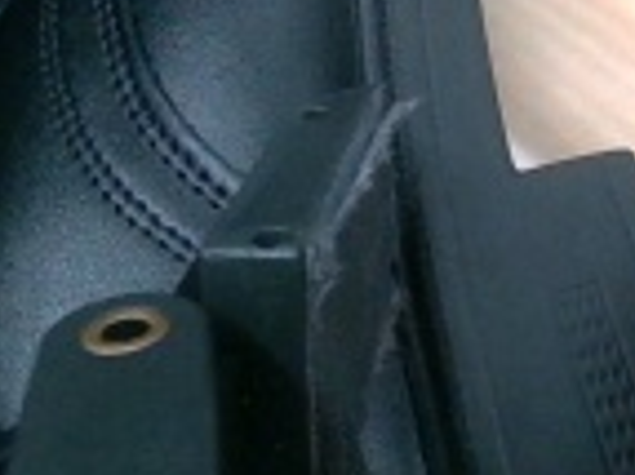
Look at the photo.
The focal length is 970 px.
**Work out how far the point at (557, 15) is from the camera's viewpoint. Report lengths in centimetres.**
22.7 centimetres

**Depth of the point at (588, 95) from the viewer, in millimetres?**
217 millimetres

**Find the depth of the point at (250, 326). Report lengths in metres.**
0.073 metres

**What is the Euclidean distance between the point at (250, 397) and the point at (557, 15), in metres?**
0.178 metres

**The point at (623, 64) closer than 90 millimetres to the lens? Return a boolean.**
false

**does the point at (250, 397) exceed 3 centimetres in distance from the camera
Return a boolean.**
true

